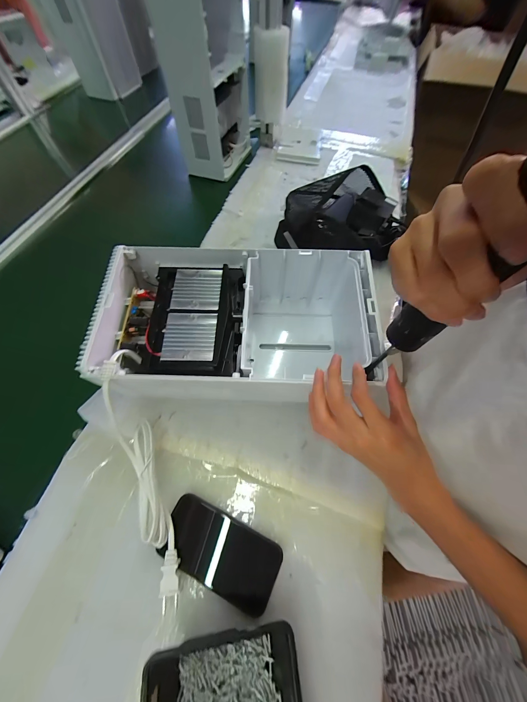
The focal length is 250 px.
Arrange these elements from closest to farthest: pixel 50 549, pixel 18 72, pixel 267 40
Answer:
pixel 50 549 < pixel 267 40 < pixel 18 72

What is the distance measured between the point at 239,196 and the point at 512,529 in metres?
0.793

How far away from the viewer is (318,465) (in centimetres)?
35.7

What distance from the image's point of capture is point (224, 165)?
80.0 centimetres

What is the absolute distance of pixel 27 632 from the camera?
11.20 inches

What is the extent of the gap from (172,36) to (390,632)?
1.561 metres

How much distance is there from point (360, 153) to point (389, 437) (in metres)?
1.033

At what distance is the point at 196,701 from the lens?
0.865 ft

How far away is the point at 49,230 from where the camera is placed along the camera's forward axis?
0.547 m

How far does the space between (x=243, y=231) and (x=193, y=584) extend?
0.628 metres

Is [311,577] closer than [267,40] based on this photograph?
Yes

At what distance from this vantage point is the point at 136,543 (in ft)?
1.041

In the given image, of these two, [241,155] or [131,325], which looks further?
[241,155]

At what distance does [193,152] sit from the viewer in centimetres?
73.0

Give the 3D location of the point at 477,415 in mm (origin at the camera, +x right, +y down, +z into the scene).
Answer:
(221, 66, 261)

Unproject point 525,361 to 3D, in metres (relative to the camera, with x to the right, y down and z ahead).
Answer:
(0.236, 0.010, 0.227)

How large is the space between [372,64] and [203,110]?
212.0 cm

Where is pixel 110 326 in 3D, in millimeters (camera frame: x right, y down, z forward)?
(-205, -33, 339)

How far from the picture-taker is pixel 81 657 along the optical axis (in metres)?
0.277

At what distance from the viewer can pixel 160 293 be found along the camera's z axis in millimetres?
384

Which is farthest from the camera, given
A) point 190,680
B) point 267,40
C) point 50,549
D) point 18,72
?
point 18,72

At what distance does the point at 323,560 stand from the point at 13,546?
1.282 ft

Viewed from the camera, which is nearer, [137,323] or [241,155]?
[137,323]
